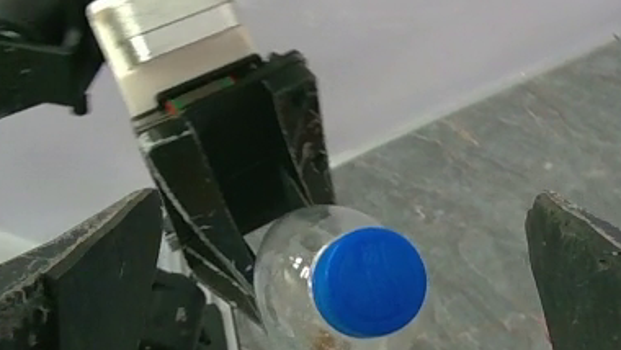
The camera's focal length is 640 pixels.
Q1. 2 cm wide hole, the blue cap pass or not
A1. no

